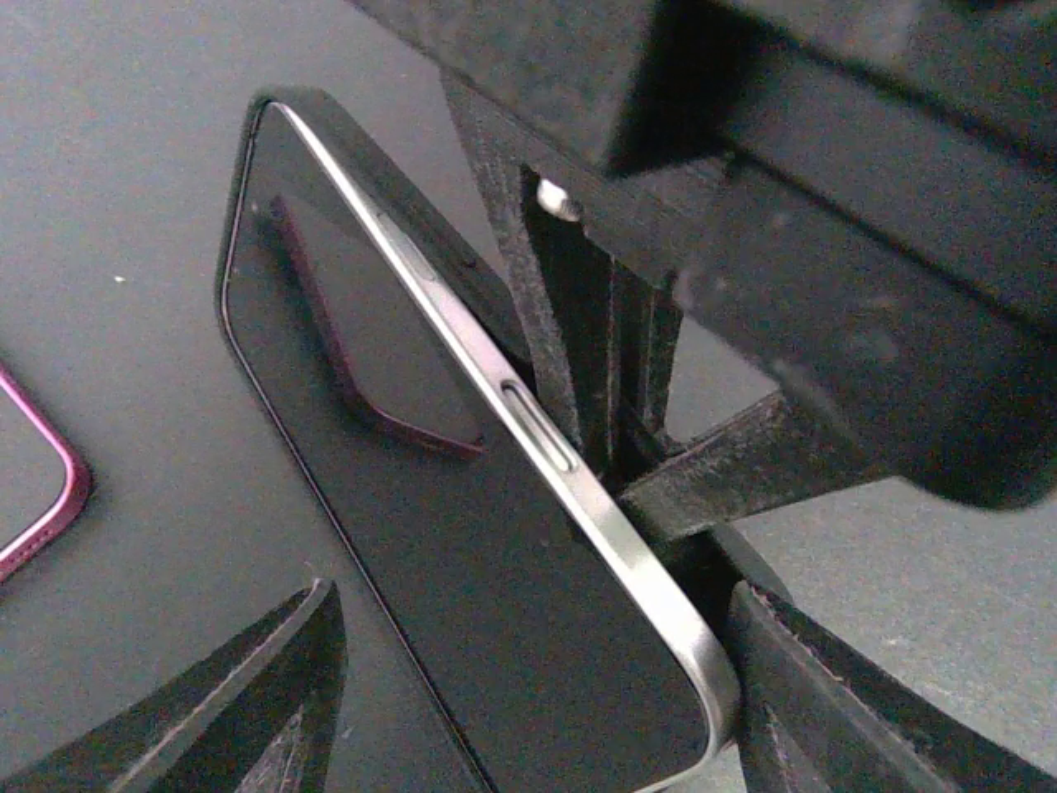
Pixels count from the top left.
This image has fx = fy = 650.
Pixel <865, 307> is thirteen centimetres above the work surface.
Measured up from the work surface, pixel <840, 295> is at thirteen centimetres.
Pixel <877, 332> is thirteen centimetres above the work surface.
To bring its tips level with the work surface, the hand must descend five centimetres.
